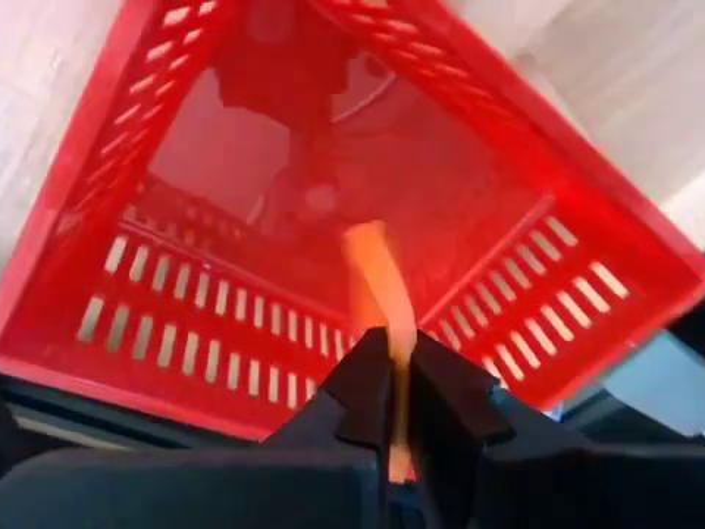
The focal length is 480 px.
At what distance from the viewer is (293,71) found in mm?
132

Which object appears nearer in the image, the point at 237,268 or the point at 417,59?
the point at 417,59

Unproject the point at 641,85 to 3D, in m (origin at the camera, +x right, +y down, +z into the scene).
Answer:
(0.093, -0.058, 0.154)

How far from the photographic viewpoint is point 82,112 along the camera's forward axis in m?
0.08

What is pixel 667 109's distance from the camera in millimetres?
161

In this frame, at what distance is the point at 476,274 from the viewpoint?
0.610ft

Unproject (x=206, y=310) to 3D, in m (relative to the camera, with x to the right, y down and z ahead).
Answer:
(-0.047, 0.015, 0.152)

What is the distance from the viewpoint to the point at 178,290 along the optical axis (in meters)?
0.15

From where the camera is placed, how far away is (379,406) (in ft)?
0.22

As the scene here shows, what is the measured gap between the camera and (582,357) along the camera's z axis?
0.15 meters

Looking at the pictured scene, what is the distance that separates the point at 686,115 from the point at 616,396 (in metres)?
0.15

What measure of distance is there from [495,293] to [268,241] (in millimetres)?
86

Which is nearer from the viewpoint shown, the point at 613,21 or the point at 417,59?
the point at 417,59

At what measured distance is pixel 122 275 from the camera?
13.8 cm

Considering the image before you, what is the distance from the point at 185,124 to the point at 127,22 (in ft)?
0.22

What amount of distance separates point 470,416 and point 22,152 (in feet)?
0.46

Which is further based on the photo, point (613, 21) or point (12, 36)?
point (613, 21)
